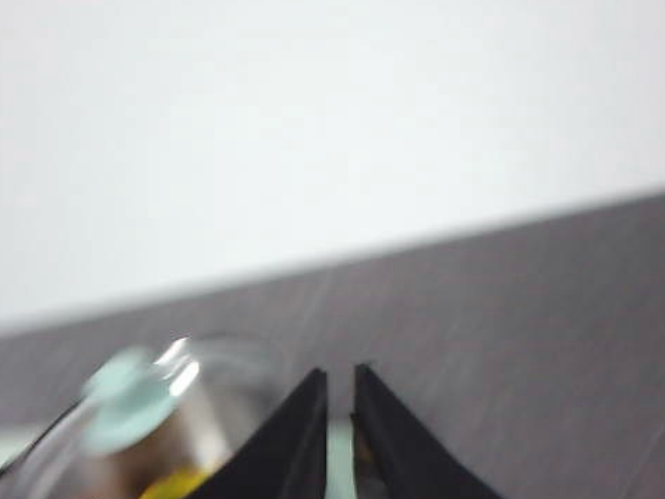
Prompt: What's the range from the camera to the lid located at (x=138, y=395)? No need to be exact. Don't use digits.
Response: Thirteen inches

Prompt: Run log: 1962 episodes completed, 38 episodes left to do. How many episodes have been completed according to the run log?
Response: The run log says 1962 episodes have been completed.

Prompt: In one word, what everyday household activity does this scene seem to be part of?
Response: Cooking

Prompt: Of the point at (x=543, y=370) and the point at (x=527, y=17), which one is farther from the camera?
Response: The point at (x=527, y=17)

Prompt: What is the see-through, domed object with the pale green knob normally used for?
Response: It is normally used to cover a pot or pan.

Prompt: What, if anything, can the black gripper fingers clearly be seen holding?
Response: Nothing clearly visible

